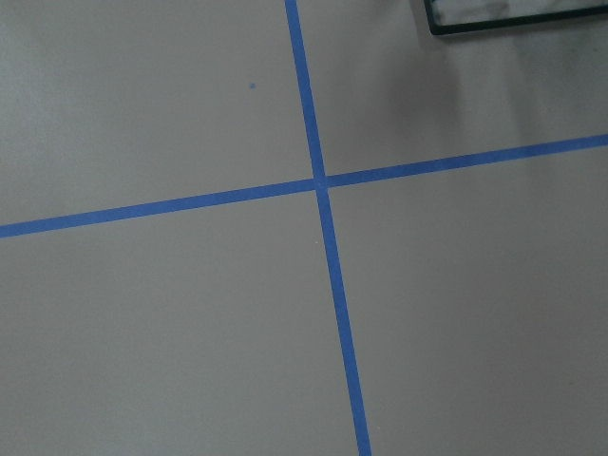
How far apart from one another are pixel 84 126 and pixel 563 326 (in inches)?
17.10

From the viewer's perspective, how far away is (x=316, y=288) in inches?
14.32

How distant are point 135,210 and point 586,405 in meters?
0.407

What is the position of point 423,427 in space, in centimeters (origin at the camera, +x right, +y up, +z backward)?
(9.7, -16.1, -35.8)

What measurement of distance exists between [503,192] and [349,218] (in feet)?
0.440

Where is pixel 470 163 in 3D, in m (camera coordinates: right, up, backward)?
(0.142, 0.056, -0.376)

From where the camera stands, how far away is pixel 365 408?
35.8 cm

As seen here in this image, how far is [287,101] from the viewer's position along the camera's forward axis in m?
0.375

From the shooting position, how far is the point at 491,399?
0.362 m

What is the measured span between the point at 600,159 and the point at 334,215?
23.6 cm

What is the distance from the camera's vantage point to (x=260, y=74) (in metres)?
0.377

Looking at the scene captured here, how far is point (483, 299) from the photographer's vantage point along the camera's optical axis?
0.367 m

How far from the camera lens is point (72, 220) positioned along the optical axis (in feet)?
1.187

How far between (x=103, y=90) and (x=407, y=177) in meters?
0.267

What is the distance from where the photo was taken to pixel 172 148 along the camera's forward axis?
0.369 m

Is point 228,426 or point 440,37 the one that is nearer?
point 228,426

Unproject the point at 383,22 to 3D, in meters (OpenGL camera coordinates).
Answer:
(0.069, 0.181, -0.383)

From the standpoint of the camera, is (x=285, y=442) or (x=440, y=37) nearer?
(x=285, y=442)

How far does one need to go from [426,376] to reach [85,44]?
39.9cm

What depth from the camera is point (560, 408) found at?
363mm
